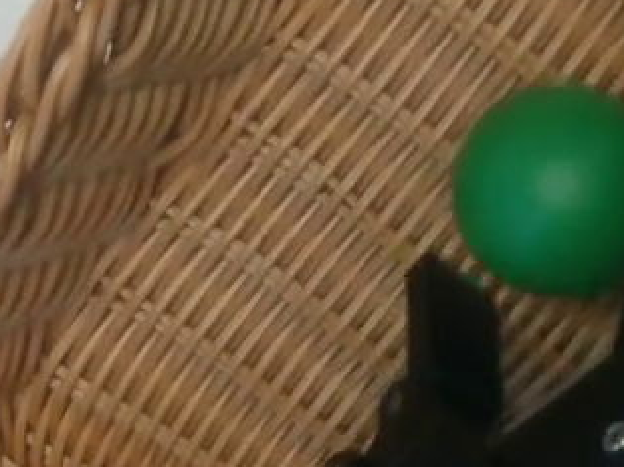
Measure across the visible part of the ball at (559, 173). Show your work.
Actual span ≈ 4.2 cm
Edges: (559, 86), (559, 295)
Apparent span = 295 - 86 = 209 px
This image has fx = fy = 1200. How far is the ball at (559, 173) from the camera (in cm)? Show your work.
Depth = focal length · actual span / apparent span = 1200 · 4.2 / 209 = 24.1 cm
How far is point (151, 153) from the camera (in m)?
0.26
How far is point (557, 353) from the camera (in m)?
0.29
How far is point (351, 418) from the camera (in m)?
0.30
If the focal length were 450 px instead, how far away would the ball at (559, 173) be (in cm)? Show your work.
Depth = focal length · actual span / apparent span = 450 · 4.2 / 209 = 9.0 cm
